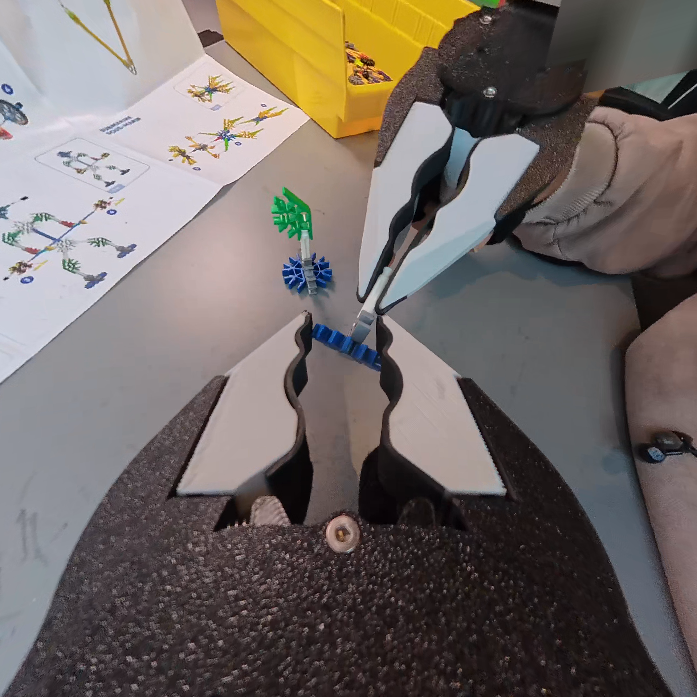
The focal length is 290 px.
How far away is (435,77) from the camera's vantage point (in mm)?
147

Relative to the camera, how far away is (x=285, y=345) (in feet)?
0.361

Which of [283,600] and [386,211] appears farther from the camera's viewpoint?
[386,211]

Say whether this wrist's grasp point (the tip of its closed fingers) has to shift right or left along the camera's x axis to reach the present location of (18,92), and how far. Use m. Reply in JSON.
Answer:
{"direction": "left", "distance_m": 0.270}

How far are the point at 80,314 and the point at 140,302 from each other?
33 millimetres

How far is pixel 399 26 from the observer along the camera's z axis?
398mm

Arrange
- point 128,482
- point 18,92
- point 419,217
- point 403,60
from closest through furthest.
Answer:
point 128,482 → point 419,217 → point 18,92 → point 403,60

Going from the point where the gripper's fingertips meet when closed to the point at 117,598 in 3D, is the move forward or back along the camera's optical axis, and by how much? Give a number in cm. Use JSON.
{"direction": "back", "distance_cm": 10.6}

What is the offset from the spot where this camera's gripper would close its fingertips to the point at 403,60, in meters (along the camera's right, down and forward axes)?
(0.077, -0.391, 0.258)

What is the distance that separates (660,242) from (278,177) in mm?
350

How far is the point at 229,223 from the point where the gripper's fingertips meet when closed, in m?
0.163

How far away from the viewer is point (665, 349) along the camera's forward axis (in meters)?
0.211

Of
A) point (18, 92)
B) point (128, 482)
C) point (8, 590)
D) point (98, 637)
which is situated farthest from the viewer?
point (18, 92)

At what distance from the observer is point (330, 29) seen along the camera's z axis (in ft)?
0.852

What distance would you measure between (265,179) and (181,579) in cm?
31.2

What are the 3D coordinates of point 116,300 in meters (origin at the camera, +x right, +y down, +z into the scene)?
(-0.153, -0.032, 0.193)

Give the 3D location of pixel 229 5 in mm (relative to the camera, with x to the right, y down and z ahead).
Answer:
(-146, -420, 358)

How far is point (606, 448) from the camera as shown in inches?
7.92

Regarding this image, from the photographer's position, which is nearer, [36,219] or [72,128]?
[36,219]

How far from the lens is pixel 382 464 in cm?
7.7

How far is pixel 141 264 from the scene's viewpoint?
210mm

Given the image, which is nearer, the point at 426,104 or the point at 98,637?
the point at 98,637

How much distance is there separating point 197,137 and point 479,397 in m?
0.361

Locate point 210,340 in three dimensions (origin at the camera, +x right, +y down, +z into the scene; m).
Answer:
(-0.090, -0.005, 0.191)

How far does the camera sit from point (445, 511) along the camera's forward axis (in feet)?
0.211

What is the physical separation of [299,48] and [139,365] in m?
0.353

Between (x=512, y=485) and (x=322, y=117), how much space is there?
0.399m
